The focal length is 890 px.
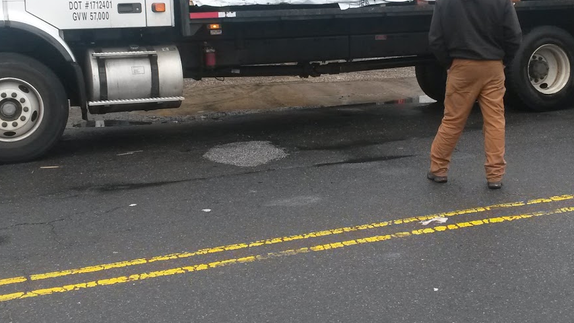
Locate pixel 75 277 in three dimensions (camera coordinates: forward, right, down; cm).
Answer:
(497, -115, 63)

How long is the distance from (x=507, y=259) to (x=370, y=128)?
4.54 m

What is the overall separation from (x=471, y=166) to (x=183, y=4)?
10.1ft

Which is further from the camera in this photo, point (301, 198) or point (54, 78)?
point (54, 78)

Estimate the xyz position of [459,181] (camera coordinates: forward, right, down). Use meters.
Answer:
(6.87, 1.34, 0.15)

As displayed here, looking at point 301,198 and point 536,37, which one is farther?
point 536,37

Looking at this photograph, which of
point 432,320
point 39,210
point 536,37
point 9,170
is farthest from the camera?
point 536,37

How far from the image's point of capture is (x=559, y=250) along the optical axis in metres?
5.11

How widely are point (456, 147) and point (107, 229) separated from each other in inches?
144

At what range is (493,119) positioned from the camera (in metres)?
6.66

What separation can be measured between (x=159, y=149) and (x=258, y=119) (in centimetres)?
204

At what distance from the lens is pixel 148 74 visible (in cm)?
831

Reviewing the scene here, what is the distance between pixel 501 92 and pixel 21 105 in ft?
13.8

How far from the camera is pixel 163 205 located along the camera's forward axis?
6465mm

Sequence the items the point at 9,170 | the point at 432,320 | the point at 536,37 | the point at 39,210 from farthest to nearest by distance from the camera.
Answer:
the point at 536,37, the point at 9,170, the point at 39,210, the point at 432,320

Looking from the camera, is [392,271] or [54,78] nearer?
[392,271]

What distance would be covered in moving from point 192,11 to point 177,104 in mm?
900

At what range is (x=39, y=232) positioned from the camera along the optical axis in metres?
5.89

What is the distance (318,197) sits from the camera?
6.51m

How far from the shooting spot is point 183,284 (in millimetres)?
4788

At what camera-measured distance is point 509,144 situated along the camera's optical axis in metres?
8.24

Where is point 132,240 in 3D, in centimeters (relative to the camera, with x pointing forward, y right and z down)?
(563, -96, 49)

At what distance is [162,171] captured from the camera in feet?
25.0
